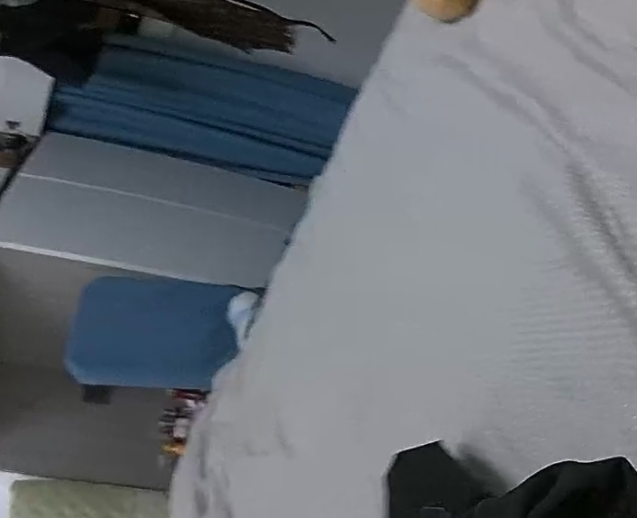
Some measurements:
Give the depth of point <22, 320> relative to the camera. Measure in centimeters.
141.0
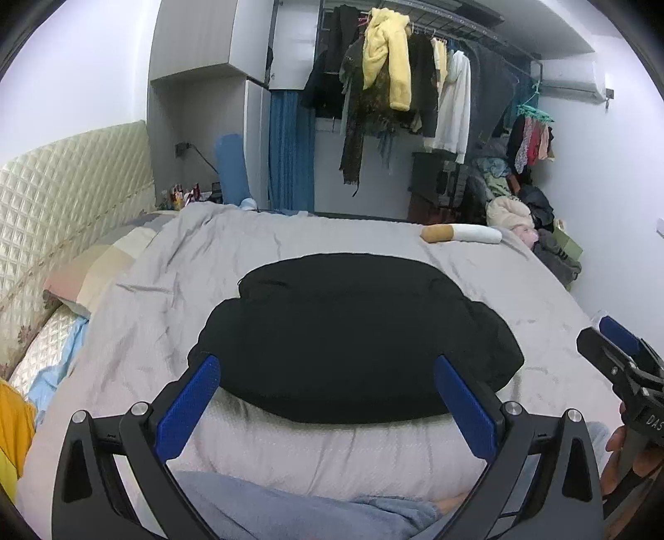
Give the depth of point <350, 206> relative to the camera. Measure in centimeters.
238.7
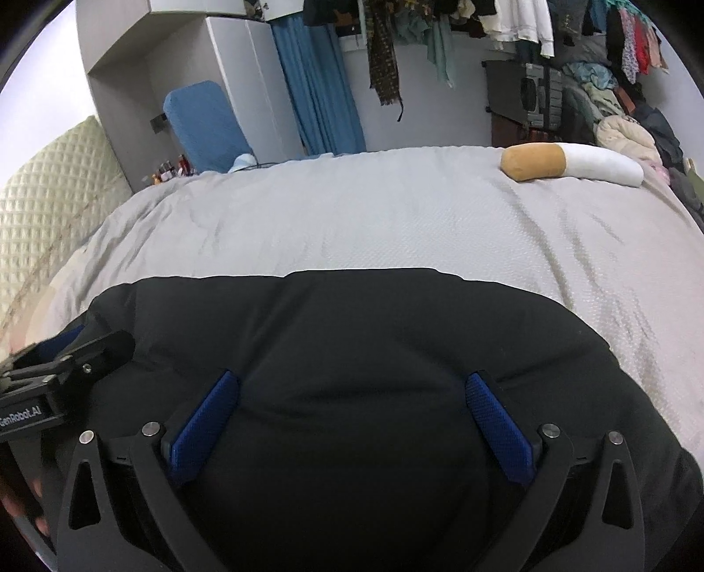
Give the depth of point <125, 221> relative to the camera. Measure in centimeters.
48.0
